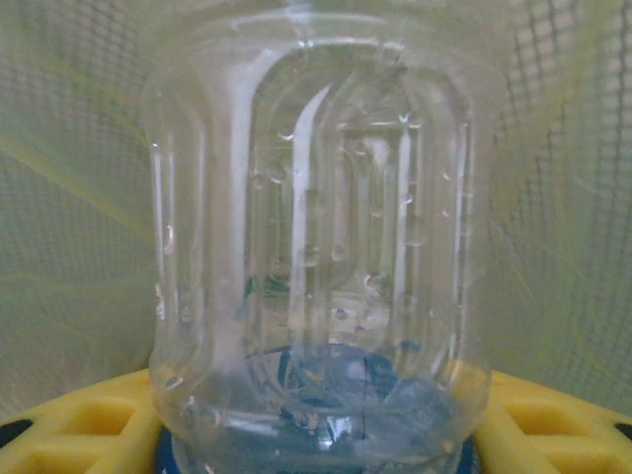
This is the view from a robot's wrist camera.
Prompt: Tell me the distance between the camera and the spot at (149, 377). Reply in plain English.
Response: Around 0.079 meters.

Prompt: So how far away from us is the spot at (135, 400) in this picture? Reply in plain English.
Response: It's about 0.070 meters away.

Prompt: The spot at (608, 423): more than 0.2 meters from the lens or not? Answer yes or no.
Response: no

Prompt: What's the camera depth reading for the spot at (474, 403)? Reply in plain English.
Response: Around 0.073 meters.

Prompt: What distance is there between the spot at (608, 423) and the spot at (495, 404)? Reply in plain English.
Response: Estimated: 0.017 meters.

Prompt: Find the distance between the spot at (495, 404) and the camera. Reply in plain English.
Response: It's roughly 0.069 meters from the lens.

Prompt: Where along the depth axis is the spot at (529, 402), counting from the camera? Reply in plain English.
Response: It's 0.070 meters away.

